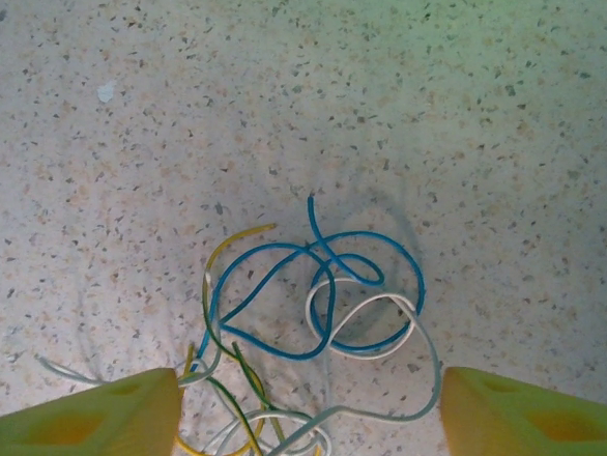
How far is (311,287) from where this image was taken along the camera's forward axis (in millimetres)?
157

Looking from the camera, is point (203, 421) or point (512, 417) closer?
point (512, 417)

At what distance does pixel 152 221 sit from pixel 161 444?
0.340ft

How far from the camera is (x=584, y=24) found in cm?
15.8

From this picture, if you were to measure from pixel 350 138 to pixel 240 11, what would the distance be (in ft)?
0.238

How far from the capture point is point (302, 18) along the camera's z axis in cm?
17.0

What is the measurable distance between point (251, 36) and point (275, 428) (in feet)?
0.519

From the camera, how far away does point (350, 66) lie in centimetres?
16.5

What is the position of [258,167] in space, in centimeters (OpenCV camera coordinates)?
(-1.8, -2.4, 16.5)

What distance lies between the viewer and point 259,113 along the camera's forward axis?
167mm

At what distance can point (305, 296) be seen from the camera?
0.157m

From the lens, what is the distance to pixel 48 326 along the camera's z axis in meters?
0.166

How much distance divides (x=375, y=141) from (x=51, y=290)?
0.147 m

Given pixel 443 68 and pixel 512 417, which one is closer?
pixel 512 417

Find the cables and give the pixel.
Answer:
[302, 326]

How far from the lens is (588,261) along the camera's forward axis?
0.148 m

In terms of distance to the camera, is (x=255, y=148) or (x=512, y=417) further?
(x=255, y=148)

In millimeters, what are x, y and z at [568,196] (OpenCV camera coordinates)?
(100, -12, 152)
